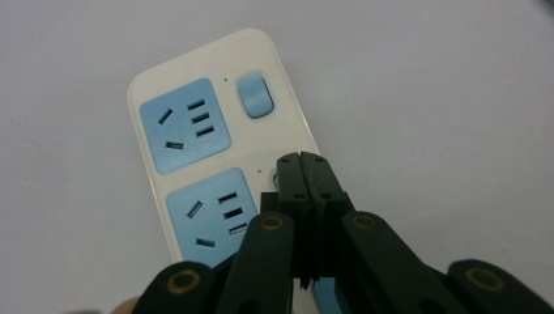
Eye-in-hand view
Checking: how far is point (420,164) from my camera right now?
136 millimetres
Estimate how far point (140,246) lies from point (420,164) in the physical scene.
146 millimetres
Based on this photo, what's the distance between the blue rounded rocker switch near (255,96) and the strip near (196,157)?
35 millimetres
